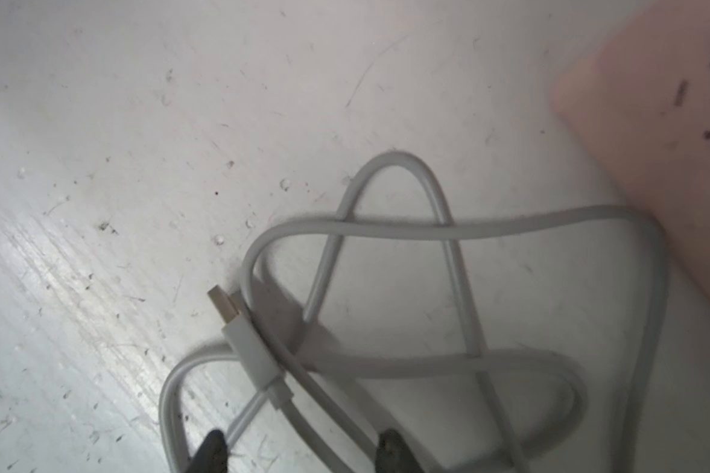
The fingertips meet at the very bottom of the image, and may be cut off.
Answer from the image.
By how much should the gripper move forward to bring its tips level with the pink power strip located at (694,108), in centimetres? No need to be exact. The pink power strip located at (694,108) is 5 cm ahead.
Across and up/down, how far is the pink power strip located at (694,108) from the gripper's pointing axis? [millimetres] To center the pink power strip located at (694,108) on the tool axis, the gripper moves 107 mm right and 63 mm up.
